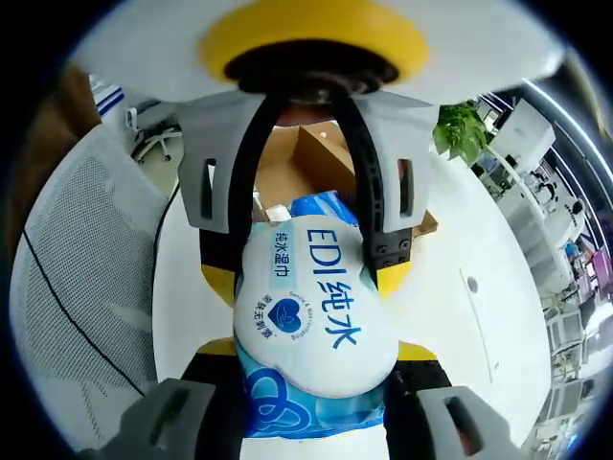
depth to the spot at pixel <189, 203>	0.076 m
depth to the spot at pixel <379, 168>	0.070 m
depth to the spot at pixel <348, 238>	0.117 m
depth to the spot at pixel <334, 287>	0.093 m
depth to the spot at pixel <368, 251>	0.097 m
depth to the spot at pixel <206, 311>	0.224 m
